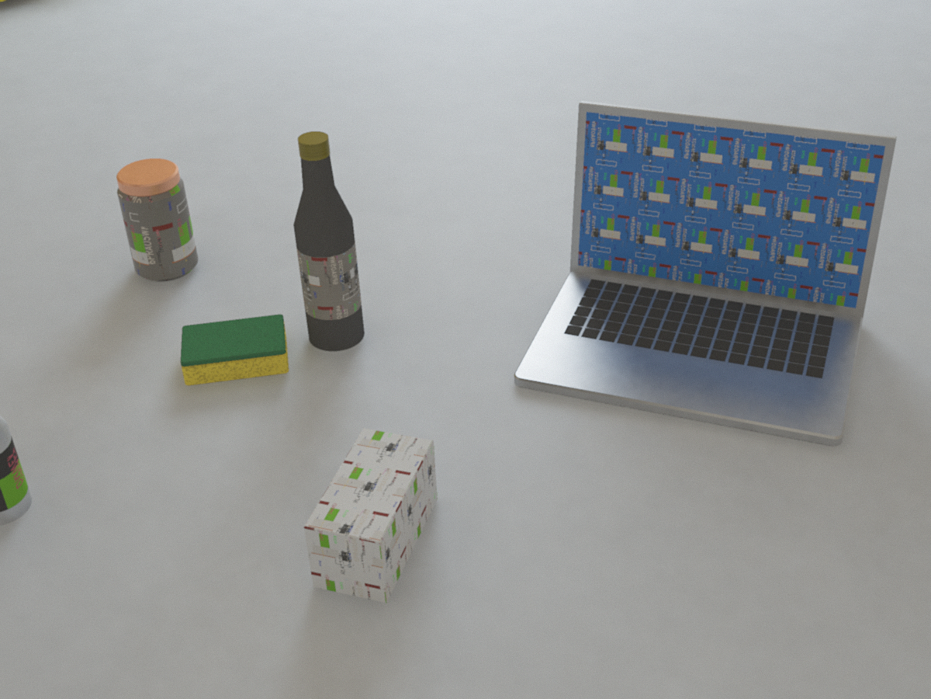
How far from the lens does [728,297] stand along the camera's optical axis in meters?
1.293

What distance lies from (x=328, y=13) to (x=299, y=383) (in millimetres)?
1084

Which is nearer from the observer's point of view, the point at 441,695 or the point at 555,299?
the point at 441,695

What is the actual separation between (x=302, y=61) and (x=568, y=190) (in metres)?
0.612

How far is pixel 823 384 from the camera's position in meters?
1.163

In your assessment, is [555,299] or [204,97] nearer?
[555,299]

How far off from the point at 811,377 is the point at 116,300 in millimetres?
763

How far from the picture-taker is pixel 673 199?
126.8 centimetres

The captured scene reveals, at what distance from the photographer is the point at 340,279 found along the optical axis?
121.1cm

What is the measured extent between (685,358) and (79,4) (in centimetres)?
149.5

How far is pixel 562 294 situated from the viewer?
1.310 metres

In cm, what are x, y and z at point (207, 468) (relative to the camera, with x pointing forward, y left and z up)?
(111.1, 24.0, -11.1)

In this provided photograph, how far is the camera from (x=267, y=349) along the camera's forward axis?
121.2 centimetres

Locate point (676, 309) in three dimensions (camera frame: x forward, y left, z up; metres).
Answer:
(1.276, -0.225, 0.043)

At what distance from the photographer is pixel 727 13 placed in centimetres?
202.7

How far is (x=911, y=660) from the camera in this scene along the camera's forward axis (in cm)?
90.1

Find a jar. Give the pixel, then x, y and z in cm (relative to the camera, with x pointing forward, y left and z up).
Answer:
[157, 219], at (133.3, 34.4, 14.5)

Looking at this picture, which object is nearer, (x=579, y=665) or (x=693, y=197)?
(x=579, y=665)

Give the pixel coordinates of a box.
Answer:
(372, 515)
